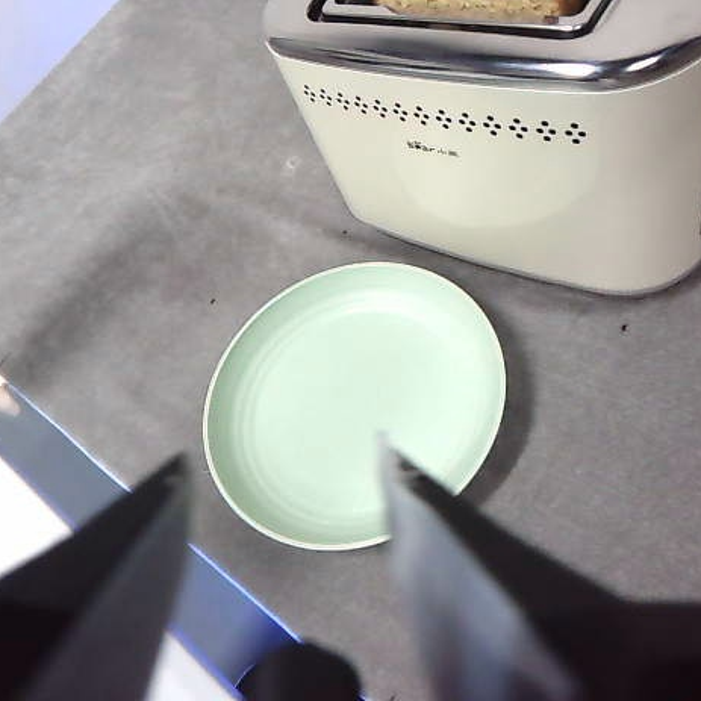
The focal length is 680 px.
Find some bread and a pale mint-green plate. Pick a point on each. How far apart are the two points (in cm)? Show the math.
Bread: pixel (520, 0), depth ≈ 32.1 cm
Pale mint-green plate: pixel (368, 348), depth ≈ 46.3 cm
Difference across the image ≈ 17.5 cm
Depth difference = 46.3 − 32.1 = 14.2 cm
Straight-line distance = √(difference across the image² + depth difference²) = √(17.5² + 14.2²) = 22.5 cm
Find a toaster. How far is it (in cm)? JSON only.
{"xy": [574, 149], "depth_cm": 31.5}
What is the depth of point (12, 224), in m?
0.727
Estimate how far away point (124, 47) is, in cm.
83.8
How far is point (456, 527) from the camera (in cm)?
9.9
